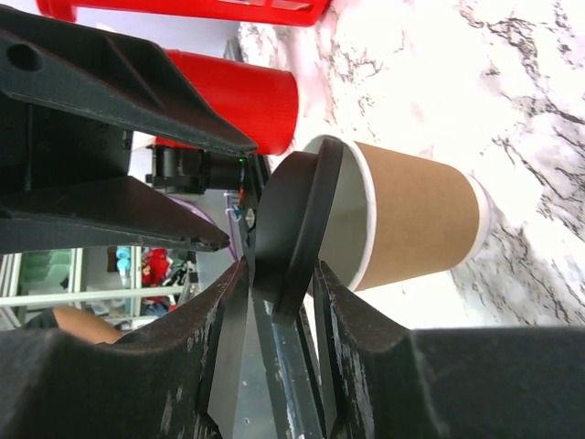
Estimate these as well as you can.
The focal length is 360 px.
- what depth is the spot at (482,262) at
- 203 mm.
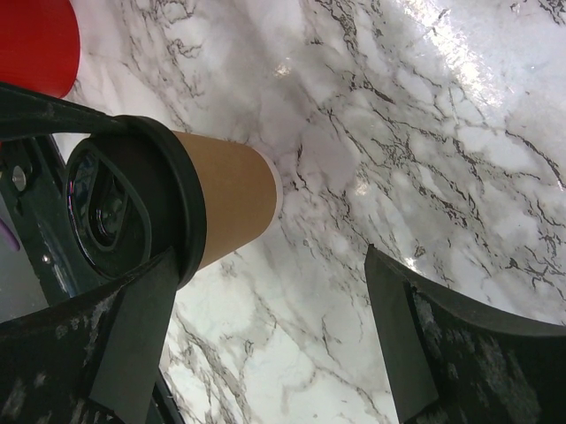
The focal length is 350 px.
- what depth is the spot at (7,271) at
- 486 mm.
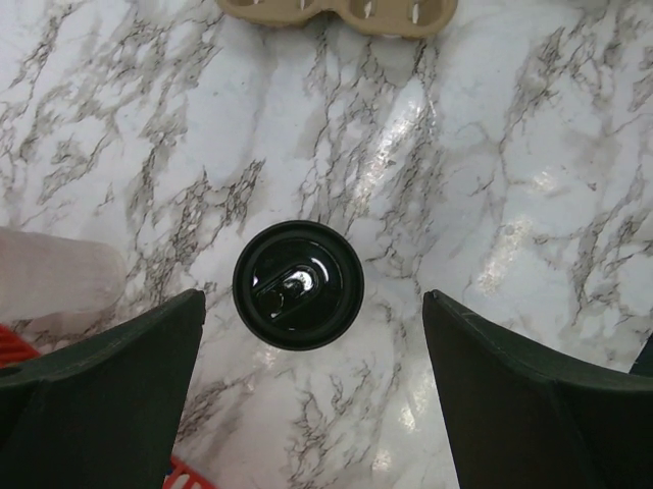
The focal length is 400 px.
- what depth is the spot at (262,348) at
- 360 mm.
